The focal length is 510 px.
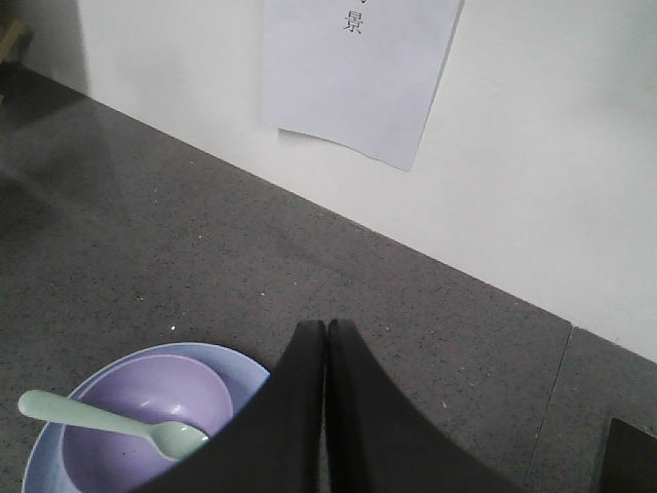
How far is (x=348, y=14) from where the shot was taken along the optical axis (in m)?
0.539

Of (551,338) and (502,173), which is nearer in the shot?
(502,173)

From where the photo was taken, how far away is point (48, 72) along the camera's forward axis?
90.6 cm

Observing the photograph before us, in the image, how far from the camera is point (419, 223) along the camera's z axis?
65.4 cm

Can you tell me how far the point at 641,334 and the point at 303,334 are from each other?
0.590 m

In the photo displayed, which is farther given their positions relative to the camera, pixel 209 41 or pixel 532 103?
pixel 209 41

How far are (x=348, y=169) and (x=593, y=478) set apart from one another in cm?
42.5

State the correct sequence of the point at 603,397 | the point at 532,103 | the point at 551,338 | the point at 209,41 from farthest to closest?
1. the point at 209,41
2. the point at 551,338
3. the point at 603,397
4. the point at 532,103

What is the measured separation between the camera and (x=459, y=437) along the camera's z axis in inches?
19.45

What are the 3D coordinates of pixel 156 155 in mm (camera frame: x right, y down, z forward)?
(-269, -113, 781)

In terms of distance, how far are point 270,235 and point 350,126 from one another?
0.178m

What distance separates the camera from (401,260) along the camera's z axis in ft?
2.184

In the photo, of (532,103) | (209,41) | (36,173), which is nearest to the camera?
(532,103)

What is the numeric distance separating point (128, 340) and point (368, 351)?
0.496m

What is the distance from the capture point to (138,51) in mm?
758

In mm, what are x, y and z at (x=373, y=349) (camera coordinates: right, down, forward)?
(45, 132, 558)

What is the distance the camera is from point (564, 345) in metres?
0.588

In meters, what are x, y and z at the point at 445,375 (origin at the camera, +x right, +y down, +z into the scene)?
(0.119, 0.155, 0.543)

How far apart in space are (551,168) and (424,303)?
0.684 feet

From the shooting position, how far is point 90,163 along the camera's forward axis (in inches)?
29.58

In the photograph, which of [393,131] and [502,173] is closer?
[502,173]

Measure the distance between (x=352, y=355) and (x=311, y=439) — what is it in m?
0.027

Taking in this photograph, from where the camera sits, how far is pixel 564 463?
485mm
